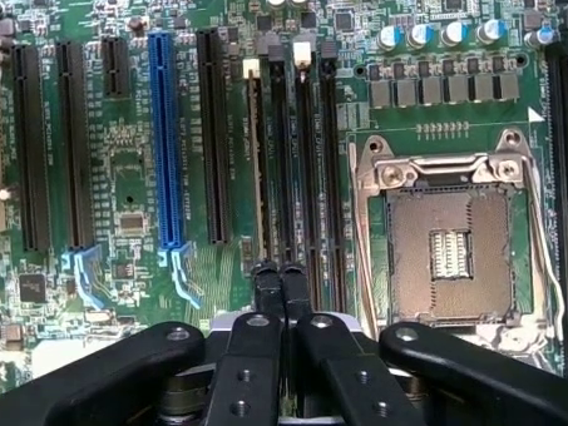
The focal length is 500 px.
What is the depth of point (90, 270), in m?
0.214
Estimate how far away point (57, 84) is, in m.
0.218
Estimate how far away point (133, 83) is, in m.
0.216
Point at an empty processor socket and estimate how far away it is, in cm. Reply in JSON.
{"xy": [449, 252], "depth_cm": 20.5}
